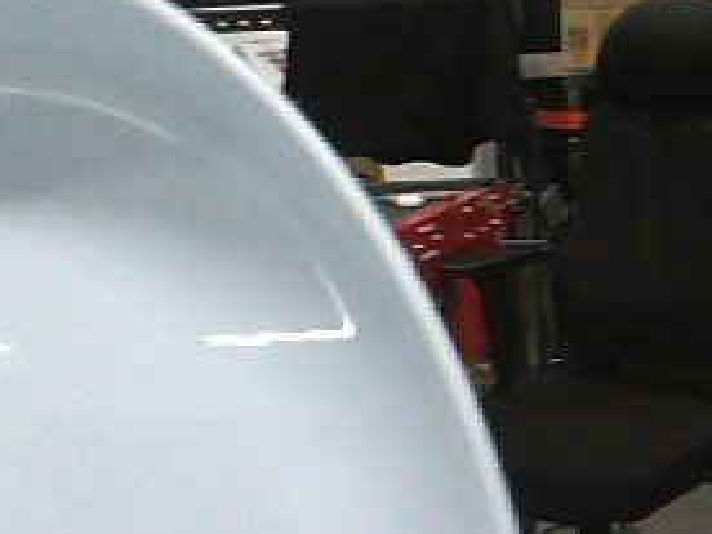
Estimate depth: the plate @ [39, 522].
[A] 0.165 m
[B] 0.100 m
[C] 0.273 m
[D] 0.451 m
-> [A]
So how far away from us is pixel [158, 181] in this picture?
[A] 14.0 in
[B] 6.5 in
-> [B]
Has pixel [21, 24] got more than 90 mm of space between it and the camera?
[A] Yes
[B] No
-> [A]
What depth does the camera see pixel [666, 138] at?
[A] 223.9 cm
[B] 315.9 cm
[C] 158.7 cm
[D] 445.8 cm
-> [A]
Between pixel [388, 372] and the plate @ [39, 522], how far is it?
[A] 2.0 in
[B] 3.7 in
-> [A]
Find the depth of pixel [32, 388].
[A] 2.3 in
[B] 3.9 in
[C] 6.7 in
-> [C]
